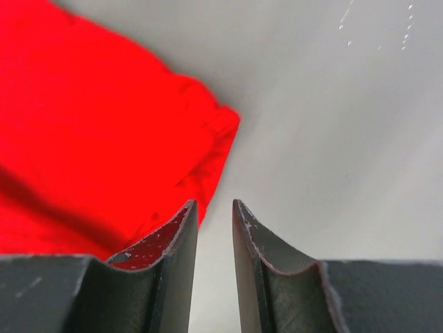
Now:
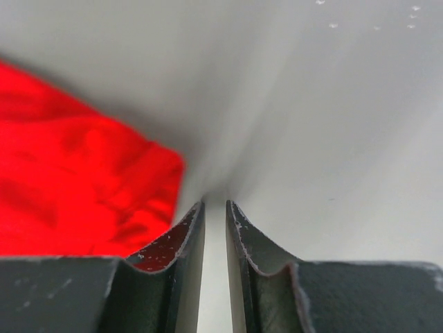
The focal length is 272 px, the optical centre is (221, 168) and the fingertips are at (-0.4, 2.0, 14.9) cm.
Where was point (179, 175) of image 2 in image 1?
[233, 137]
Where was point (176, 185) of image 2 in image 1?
[228, 148]
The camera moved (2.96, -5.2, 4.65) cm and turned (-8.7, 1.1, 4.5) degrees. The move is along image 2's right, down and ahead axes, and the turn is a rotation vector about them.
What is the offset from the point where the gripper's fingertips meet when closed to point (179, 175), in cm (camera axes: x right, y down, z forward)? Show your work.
Match in image 1: (233, 137)
Lens distortion: small
Without the rotation = (233, 137) rotated by (8.7, -1.1, -4.5) degrees = (224, 93)
Shift in y = 93 - 175 = -82 px
Pixels from centre = 93 - 168 = -75 px
Depth = (focal length × move down - pixels from centre × move ahead) / shift = (272 × (-5.2) - (-75) × 4.65) / (-82) = (-1414.4 - (-348.75)) / (-82) = -1065.65 / (-82) = 13.0 cm
Right of the camera = (x - centre x) × depth / focal length = (179 - 221) × 13.0 / 272 = -2.0 cm
Down from the camera = (y - centre y) × depth / focal length = (175 - 168) × 13.0 / 272 = 0.3 cm
Offset = (right, down, depth) - fingertips = (-2.0, 0.3, 13.0) - (-0.4, 2.0, 14.9) = (-1.6, -1.7, -1.9) cm
Between the fingers? no
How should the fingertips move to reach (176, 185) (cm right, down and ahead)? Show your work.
Match in image 1: (228, 148)
Lens distortion: small
Without the rotation = (228, 148) rotated by (8.7, -1.1, -4.5) degrees = (220, 105)
Shift in y = 105 - 185 = -80 px
Pixels from centre = 105 - 168 = -63 px
Depth = (focal length × move down - pixels from centre × move ahead) / shift = (272 × (-5.2) - (-63) × 4.65) / (-80) = (-1414.4 - (-292.95)) / (-80) = -1121.45 / (-80) = 14.0 cm
Right of the camera = (x - centre x) × depth / focal length = (176 - 221) × 14.0 / 272 = -2.3 cm
Down from the camera = (y - centre y) × depth / focal length = (185 - 168) × 14.0 / 272 = 0.9 cm
Offset = (right, down, depth) - fingertips = (-2.3, 0.9, 14.0) - (-0.4, 2.0, 14.9) = (-1.9, -1.1, -0.9) cm
Between the fingers? maybe
